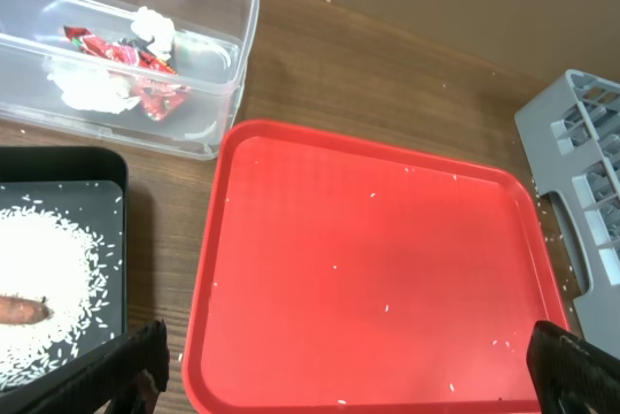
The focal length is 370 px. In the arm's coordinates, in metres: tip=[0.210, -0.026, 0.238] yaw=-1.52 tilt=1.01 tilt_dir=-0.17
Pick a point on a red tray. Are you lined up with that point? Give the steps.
Red tray: at (377, 286)
Spot straight below the gripper: (247, 392)
Offset right in the picture ~ 0.117 m
Offset up in the picture ~ 0.101 m
Picture right, in the arm's axes = (cos(yaw), sin(yaw)) = (cos(-1.52), sin(-1.52)) = (0.051, -0.999)
Picture up, in the arm's axes = (-sin(yaw), cos(yaw)) = (0.999, 0.051)
Move = offset right * picture right + offset up * picture up = 0.117 * (0.051, -0.999) + 0.101 * (0.999, 0.051) = (0.107, -0.112) m
Target = tip + move = (0.210, -0.026) + (0.107, -0.112) = (0.317, -0.138) m
Length of the move = sqrt(0.107**2 + (-0.112)**2) = 0.155 m
Lined up (within 0.02 m)? 0.155 >= 0.02, so no
